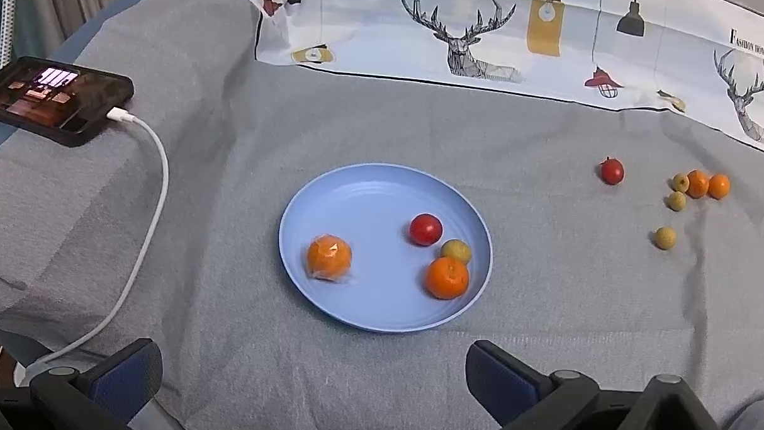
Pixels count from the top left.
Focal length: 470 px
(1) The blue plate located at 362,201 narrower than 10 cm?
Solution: no
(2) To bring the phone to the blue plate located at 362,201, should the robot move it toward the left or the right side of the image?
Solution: right
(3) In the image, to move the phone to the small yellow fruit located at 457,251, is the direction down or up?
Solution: down
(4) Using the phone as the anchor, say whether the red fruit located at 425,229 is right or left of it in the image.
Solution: right
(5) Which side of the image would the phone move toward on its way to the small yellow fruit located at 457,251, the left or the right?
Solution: right
